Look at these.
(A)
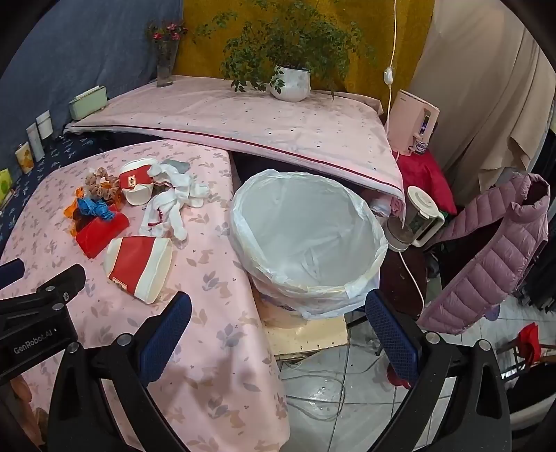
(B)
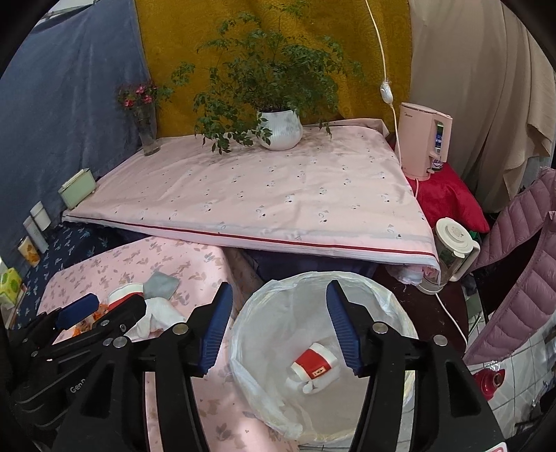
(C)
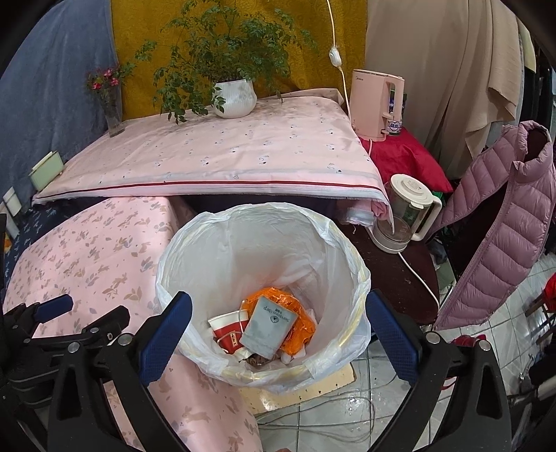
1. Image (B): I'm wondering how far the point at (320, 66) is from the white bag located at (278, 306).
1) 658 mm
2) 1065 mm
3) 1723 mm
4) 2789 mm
1)
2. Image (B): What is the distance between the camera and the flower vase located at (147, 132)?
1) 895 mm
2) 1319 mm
1)
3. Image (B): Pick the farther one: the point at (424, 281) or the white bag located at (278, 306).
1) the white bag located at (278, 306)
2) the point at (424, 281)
2)
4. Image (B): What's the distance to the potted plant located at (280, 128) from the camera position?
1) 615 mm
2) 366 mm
1)
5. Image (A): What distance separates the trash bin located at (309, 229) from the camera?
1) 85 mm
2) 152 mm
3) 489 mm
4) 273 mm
3)
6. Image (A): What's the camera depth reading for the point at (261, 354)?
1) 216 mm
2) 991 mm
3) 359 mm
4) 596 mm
1)
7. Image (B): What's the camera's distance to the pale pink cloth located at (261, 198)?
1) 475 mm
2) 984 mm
1)
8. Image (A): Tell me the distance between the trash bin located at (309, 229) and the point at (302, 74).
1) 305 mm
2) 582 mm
2)
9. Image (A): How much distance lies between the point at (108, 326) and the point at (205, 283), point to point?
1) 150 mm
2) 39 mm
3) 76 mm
1)
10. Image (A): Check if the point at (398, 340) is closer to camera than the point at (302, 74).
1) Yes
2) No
1)
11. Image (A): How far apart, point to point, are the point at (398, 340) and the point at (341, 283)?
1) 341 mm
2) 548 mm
1)
